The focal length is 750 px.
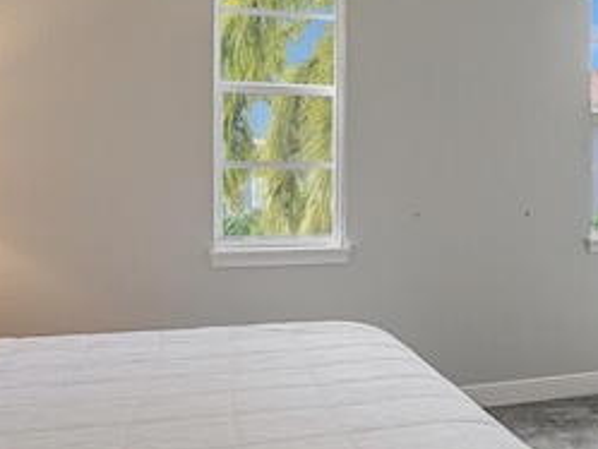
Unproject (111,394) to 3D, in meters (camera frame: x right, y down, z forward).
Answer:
(-0.43, 0.41, 1.99)

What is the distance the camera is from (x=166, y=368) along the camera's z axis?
2.23 m

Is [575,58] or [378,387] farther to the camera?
[575,58]

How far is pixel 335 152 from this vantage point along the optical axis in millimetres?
3916

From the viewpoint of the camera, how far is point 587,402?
12.9 ft

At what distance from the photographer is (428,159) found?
3.92m

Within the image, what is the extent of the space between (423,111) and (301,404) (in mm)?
2436

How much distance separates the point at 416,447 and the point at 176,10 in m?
2.81

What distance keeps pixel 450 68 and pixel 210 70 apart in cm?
122

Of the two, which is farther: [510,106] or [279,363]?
[510,106]

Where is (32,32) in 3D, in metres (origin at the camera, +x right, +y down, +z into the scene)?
(-1.13, -0.85, 3.67)

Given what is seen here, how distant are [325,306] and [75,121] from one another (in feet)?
4.70

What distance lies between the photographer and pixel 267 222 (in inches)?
155

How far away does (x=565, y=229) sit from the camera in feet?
13.3

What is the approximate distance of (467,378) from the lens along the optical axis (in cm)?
400

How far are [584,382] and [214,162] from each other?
93.4 inches

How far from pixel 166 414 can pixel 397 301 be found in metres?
2.27

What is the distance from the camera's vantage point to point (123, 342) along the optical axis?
262 centimetres

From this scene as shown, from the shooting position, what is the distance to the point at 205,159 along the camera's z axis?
3.78m

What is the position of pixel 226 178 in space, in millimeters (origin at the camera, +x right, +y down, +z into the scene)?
(-324, -228, 3887)
